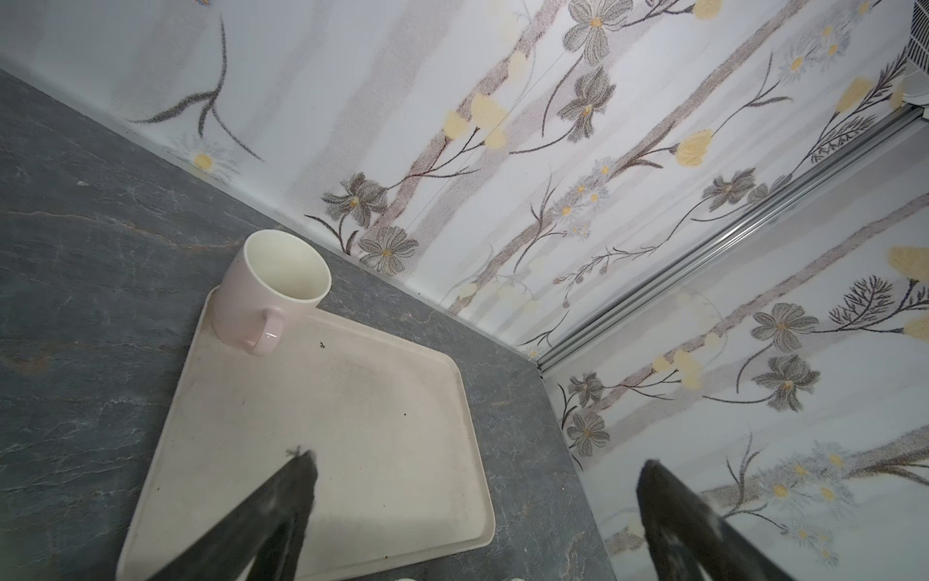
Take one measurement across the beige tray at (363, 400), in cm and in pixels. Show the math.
Actual size ≈ 37.0 cm
Edges: (160, 436), (474, 436)
Size in the image = 474 - 160 = 314 px
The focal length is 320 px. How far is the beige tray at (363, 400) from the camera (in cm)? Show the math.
Depth = focal length · actual size / size in the image = 320 · 37.0 / 314 = 37.7 cm
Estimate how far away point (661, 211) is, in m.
0.722
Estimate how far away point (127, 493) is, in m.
0.219
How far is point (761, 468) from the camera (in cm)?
60.2
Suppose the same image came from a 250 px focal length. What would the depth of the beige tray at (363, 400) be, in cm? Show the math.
Depth = focal length · actual size / size in the image = 250 · 37.0 / 314 = 29.5 cm
